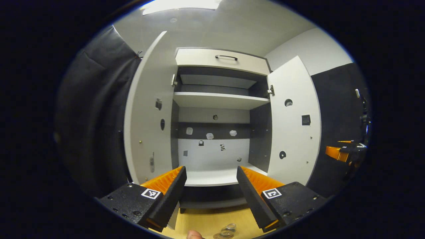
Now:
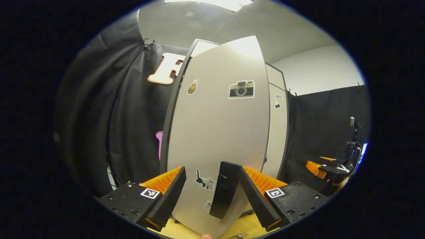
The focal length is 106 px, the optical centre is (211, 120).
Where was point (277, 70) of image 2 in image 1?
[261, 58]
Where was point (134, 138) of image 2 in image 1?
hidden
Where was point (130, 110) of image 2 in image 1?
hidden
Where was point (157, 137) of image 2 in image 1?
hidden
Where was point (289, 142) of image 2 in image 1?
hidden
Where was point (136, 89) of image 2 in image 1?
hidden
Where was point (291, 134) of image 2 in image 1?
hidden
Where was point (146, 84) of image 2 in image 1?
hidden
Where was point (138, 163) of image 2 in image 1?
hidden
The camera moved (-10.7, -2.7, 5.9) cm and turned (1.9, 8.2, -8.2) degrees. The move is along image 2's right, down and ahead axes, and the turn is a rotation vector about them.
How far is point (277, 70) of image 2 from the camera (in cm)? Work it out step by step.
In image 1: (261, 58)
Lens distortion: too large to triangulate
Depth ≈ 47.5 cm
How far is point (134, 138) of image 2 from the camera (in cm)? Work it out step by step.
In image 1: hidden, so can't triangulate
Depth ≈ 54.1 cm
